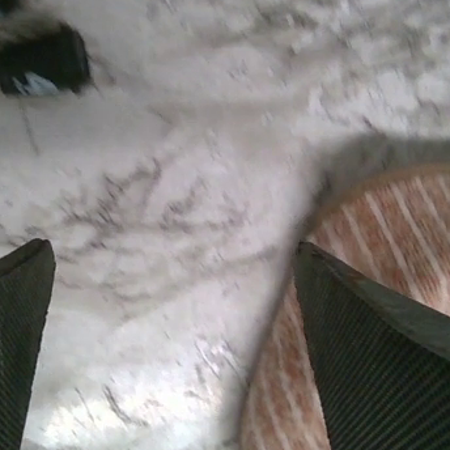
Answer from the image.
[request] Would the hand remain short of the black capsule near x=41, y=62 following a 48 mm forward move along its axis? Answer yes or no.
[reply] yes
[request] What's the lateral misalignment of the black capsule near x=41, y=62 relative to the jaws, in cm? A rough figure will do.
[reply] 6 cm left, approximately.
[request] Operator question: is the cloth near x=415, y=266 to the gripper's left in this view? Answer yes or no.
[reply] no
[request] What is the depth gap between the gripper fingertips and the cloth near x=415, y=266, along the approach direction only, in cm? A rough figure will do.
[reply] About 5 cm, forward only.
